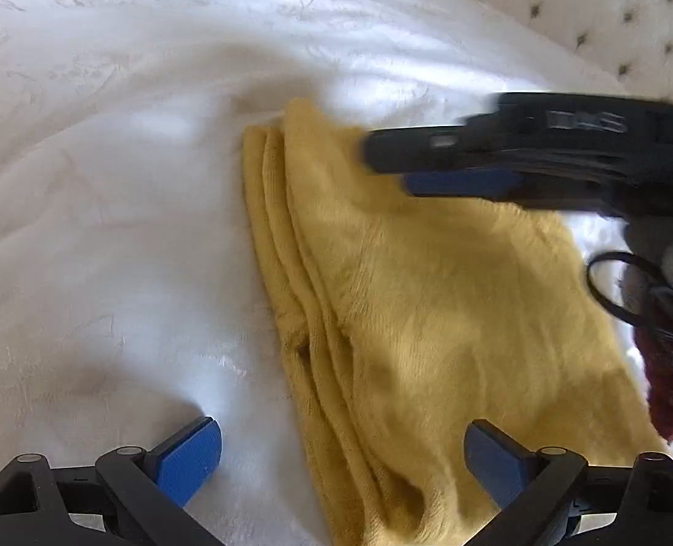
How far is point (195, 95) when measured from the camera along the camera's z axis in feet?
0.853

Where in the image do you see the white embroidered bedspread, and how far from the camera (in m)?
(41, 185), 0.174 m

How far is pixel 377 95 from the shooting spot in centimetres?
35.8

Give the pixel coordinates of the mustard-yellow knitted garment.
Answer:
[411,305]

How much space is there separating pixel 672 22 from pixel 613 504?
1.427 meters

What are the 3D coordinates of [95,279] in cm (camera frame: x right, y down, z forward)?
(-9.0, 0.1, 15.5)

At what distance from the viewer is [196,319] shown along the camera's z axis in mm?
162

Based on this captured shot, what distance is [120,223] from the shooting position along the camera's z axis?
179 mm

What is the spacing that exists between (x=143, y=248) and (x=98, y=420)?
0.253ft

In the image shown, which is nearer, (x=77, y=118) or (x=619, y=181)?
(x=619, y=181)

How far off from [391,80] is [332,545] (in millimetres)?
375

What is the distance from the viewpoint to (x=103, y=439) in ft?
0.387

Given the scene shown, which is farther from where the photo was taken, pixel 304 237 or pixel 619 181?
pixel 304 237

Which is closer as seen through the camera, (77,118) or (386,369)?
(386,369)

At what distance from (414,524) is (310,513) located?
3.3 cm

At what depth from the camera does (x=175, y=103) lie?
0.811ft

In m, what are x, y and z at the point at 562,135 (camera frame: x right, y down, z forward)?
(0.067, -0.043, 0.121)

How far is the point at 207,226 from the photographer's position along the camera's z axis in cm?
20.0

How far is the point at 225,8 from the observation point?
40.0cm
